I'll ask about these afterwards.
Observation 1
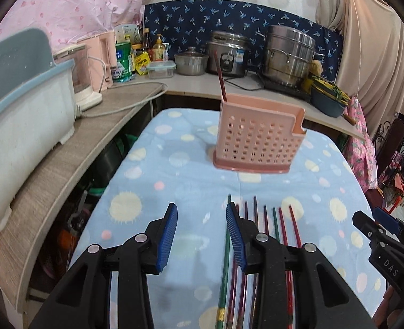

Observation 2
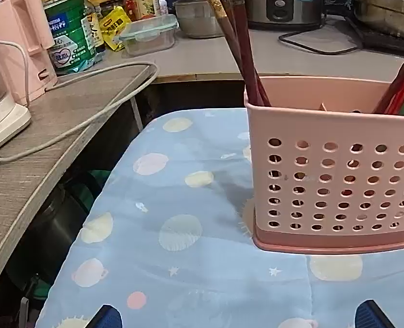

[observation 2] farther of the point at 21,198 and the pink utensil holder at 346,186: the point at 21,198
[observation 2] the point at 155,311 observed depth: 0.23 m
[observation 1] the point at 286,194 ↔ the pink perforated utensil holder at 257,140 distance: 0.13 m
